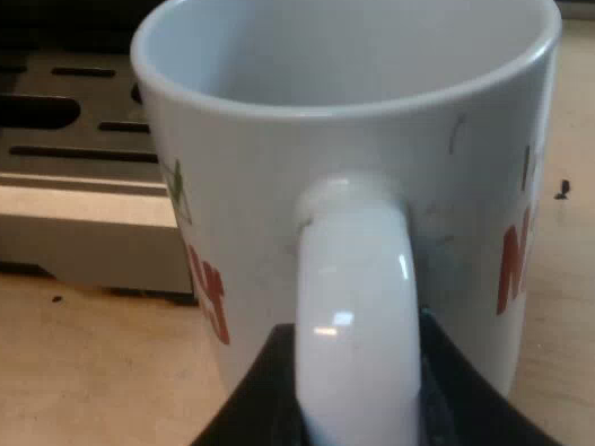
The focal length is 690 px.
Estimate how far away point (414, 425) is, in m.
0.087
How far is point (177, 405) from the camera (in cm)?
27.8
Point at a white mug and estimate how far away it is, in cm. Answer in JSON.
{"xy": [366, 143], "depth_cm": 11.0}
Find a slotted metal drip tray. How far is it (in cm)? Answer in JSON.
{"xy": [68, 199], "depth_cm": 27.5}
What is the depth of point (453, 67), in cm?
16.7
